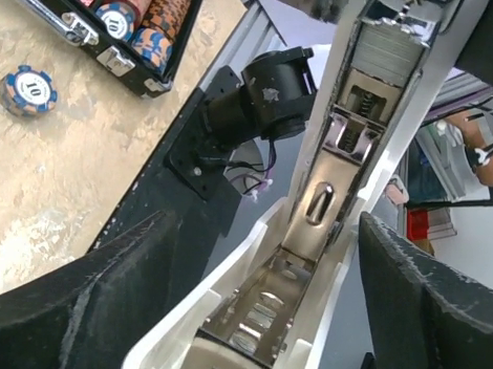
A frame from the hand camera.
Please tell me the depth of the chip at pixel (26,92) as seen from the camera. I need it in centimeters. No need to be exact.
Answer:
around 35 centimeters
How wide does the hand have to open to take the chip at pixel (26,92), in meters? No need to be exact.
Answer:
around 0.04 meters
